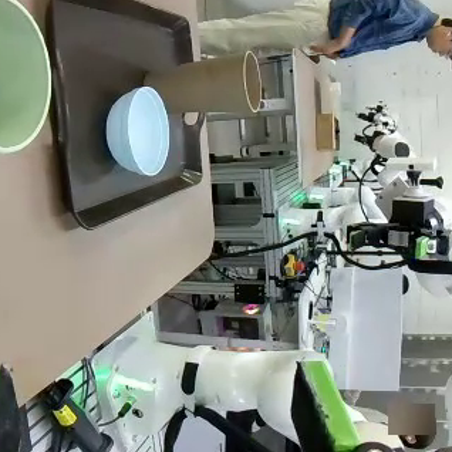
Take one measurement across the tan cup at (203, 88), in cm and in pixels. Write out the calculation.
Real span ~ 7.7 cm
Edge pixels: (199, 61), (208, 114)
Apparent span = sqrt((208 - 199)**2 + (114 - 61)**2) = 54 px
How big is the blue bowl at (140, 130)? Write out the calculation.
Real span ~ 10.5 cm
Edge pixels: (137, 88), (137, 174)
Apparent span = 174 - 88 = 86 px
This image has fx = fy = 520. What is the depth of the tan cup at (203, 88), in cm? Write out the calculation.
Distance = focal length * real span / apparent span = 520 * 7.7 / 54 = 74.1 cm
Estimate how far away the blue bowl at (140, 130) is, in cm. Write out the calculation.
Distance = focal length * real span / apparent span = 520 * 10.5 / 86 = 63.5 cm
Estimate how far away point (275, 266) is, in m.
2.33
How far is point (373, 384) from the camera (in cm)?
223.6
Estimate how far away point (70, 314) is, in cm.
58.7
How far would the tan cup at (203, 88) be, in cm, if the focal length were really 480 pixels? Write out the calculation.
Distance = focal length * real span / apparent span = 480 * 7.7 / 54 = 68.4 cm
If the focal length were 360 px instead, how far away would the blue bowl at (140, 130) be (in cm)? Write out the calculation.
Distance = focal length * real span / apparent span = 360 * 10.5 / 86 = 44.0 cm
